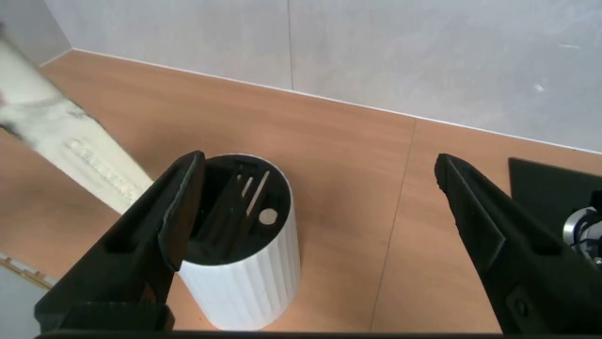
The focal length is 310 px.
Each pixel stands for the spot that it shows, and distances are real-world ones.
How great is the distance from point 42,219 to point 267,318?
1.652ft

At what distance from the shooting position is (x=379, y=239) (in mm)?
528

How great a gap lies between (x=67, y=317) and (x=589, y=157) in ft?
2.704

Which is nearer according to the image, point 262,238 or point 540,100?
point 262,238

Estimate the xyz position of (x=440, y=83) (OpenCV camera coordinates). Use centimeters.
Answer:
(29.6, -18.1, 63.5)

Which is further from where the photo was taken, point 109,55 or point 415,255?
point 109,55

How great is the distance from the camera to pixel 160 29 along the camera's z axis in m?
0.850

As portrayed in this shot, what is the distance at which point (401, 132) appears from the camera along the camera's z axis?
68.5 cm

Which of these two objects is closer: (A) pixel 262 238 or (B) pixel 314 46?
(A) pixel 262 238

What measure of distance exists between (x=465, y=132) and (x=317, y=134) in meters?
0.322

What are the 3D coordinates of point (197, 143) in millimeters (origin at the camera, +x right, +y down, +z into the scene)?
(-241, -63, 728)

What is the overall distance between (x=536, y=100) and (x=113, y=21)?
1104mm

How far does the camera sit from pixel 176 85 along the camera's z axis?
0.876 metres

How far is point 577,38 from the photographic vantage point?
1.622ft

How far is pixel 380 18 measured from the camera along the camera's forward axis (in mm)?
597

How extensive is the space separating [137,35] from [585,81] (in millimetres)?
1074

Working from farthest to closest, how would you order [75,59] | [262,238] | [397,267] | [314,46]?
[75,59]
[314,46]
[397,267]
[262,238]

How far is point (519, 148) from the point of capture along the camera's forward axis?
62.8cm

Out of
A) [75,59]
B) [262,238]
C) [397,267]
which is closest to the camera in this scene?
[262,238]

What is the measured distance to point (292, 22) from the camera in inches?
26.65

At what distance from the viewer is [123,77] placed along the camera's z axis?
92.6 centimetres

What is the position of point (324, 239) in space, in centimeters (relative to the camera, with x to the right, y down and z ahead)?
(4.4, 12.0, 53.2)

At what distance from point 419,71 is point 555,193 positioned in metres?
0.350
